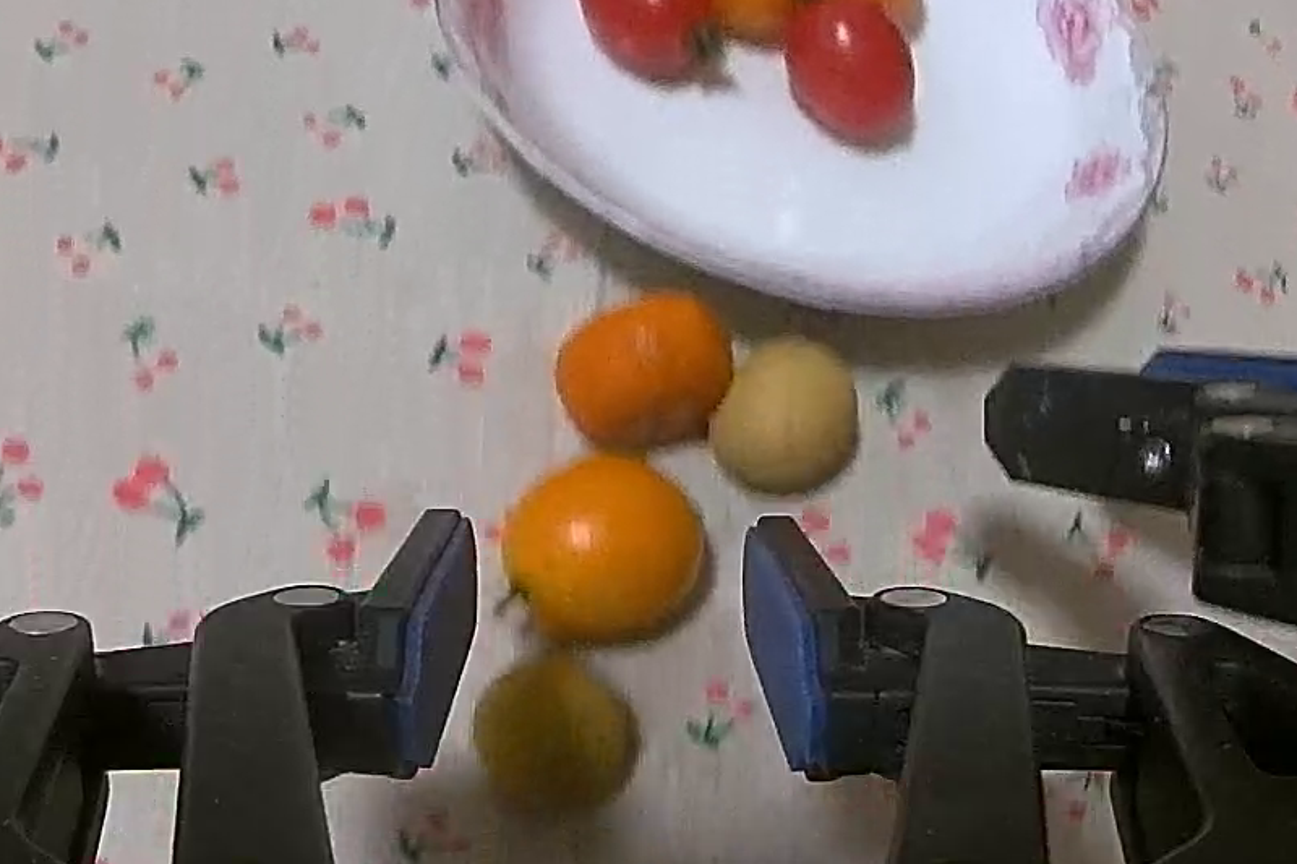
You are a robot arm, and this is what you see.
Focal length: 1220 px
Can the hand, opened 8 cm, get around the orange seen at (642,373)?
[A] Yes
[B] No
[A]
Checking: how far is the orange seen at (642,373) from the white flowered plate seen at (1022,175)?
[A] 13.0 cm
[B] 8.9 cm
[A]
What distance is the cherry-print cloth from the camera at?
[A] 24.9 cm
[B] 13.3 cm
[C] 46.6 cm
[A]
